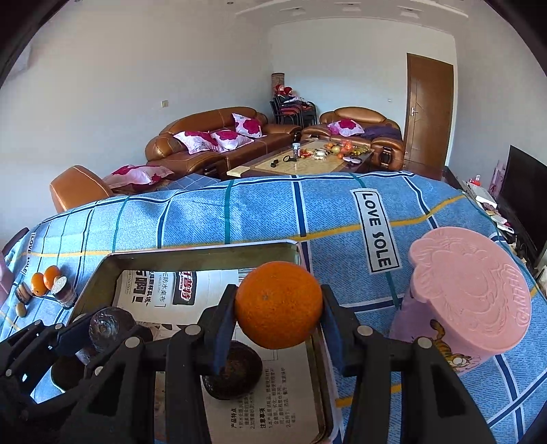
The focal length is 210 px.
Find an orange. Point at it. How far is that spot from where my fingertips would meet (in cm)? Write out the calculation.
Where the fingertips would meet: at (277, 293), depth ~ 12.9 cm
Orange: at (279, 304), depth ~ 9.1 cm
Ahead = object depth - fingertip depth = 9.1 - 12.9 = -3.8 cm
Right of the fingertips ~ 0.0 cm
Down from the fingertips ~ -0.5 cm
Distance = sqrt(ahead**2 + right**2 + down**2) = sqrt((-3.8)**2 + 0.0**2 + (-0.5)**2) = 3.8 cm
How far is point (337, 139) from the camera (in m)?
2.51
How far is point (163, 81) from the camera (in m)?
1.78
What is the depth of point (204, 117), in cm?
230.2
